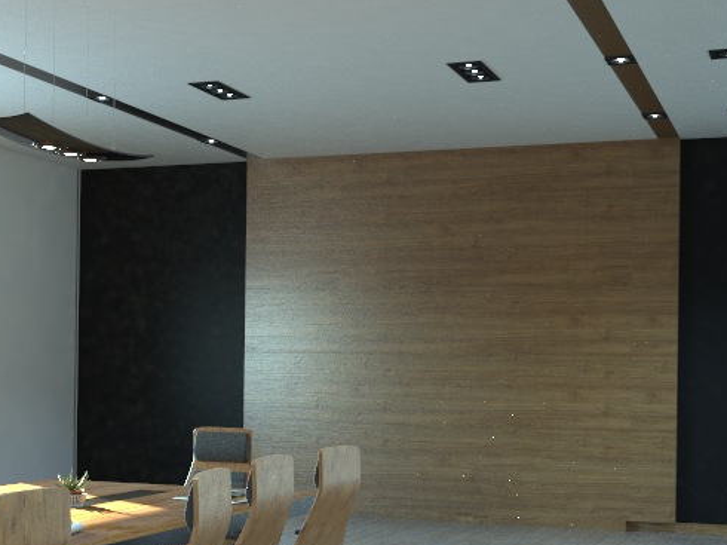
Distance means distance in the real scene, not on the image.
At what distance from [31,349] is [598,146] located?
619 centimetres

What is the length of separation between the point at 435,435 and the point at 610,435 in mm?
1723

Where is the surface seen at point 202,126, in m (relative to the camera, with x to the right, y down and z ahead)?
(-1.49, -1.34, 12.18)

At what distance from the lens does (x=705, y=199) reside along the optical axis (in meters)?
12.6

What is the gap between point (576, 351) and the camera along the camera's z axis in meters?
12.8

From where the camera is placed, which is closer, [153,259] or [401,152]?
[401,152]

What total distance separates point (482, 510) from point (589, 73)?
4.83 m

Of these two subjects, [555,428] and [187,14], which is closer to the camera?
[187,14]

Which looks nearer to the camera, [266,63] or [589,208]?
[266,63]

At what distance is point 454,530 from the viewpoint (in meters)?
12.2

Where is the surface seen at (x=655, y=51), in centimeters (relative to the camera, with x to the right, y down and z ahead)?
(200, -151, 932)

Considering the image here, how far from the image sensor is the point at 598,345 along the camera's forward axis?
1270cm

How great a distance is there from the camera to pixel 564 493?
499 inches

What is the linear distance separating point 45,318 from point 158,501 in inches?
308

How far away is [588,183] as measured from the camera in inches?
506

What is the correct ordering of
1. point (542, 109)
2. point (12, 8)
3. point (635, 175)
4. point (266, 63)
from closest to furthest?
point (12, 8)
point (266, 63)
point (542, 109)
point (635, 175)

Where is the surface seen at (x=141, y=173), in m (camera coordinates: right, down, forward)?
(-2.45, -1.10, 14.53)

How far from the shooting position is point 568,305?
1281 cm

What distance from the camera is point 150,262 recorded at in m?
14.4

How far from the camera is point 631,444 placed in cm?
1252

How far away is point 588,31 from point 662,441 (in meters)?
4.98

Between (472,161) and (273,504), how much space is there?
8.27 metres

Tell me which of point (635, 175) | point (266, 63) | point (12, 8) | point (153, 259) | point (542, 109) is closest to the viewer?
point (12, 8)
